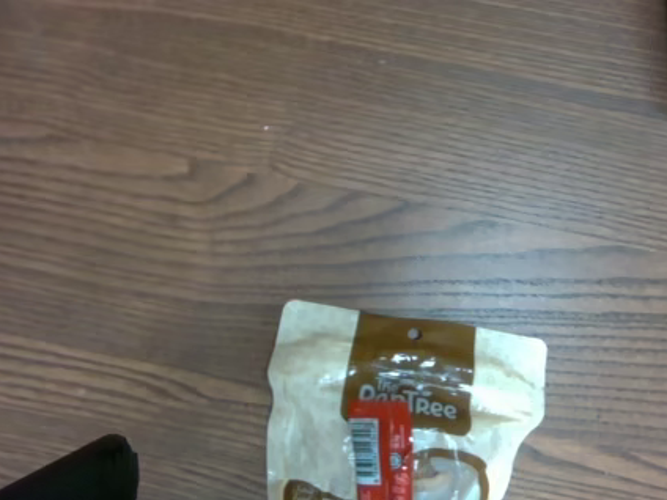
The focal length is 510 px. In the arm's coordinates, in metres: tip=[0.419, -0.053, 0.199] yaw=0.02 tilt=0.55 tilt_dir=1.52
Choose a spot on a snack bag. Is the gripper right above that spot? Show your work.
Snack bag: at (463, 370)
Spot straight below the gripper: (382, 376)
Error right in the image ≈ 0.045 m
Error up in the image ≈ 0.002 m
Image right, in the arm's axes = (cos(yaw), sin(yaw)) = (cos(0.02), sin(0.02)) = (1.000, 0.020)
Image up, in the arm's axes = (-sin(yaw), cos(yaw)) = (-0.020, 1.000)
Move = error right * image right + error up * image up = 0.045 * (1.000, 0.020) + 0.002 * (-0.020, 1.000) = (0.045, 0.003) m
Target = tip + move = (0.419, -0.053) + (0.045, 0.003) = (0.464, -0.050) m
Length of the move = sqrt(0.045^2 + 0.003^2) = 0.045 m
Lined up (within 0.02 m)? 0.045 >= 0.02, so no
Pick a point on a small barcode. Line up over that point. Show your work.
Small barcode: at (364, 426)
Spot straight below the gripper: (382, 376)
Error right in the image ≈ -0.009 m
Error up in the image ≈ -0.025 m
Image right, in the arm's axes = (cos(yaw), sin(yaw)) = (cos(0.02), sin(0.02)) = (1.000, 0.020)
Image up, in the arm's axes = (-sin(yaw), cos(yaw)) = (-0.020, 1.000)
Move = error right * image right + error up * image up = -0.009 * (1.000, 0.020) + (-0.025) * (-0.020, 1.000) = (-0.008, -0.025) m
Target = tip + move = (0.419, -0.053) + (-0.008, -0.025) = (0.411, -0.078) m
Length of the move = sqrt((-0.008)^2 + (-0.025)^2) = 0.026 m
Lined up before moving (within 0.02 m)? 0.026 >= 0.02, so no
